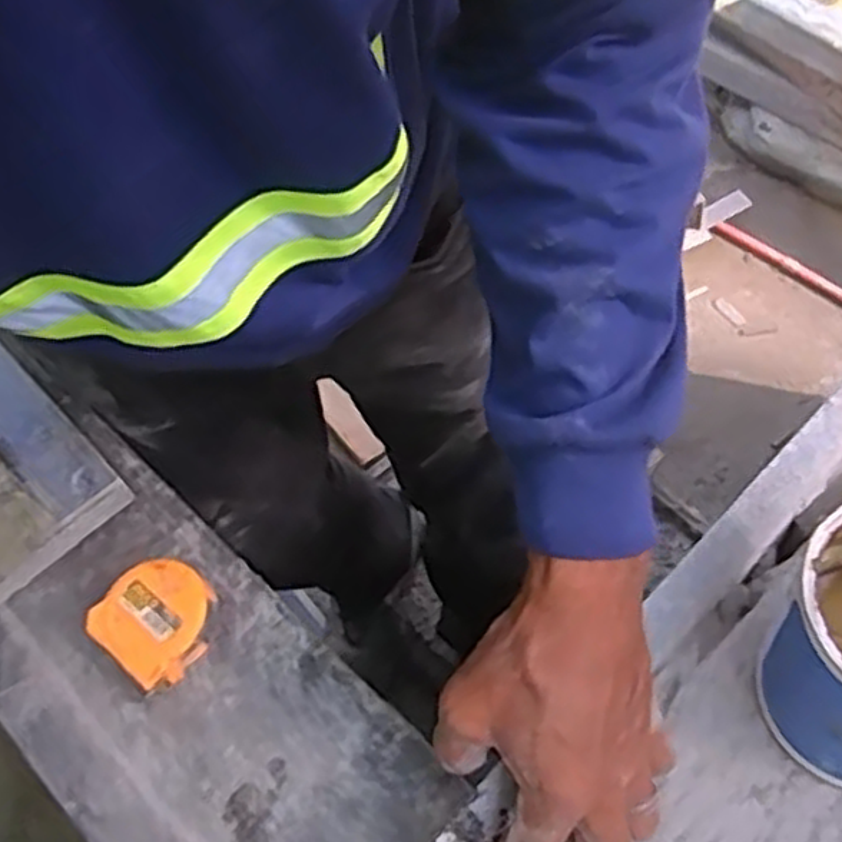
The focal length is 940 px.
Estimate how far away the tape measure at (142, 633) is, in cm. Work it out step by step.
Endpoints: (202, 575), (115, 662)
True size ≈ 6.5 cm
Size in pixels = √((202 − 115)² + (662 − 575)²) = 123 px
Distance = focal length × true size ÷ size in pixels = 940 × 6.5 ÷ 123 = 49.7 cm
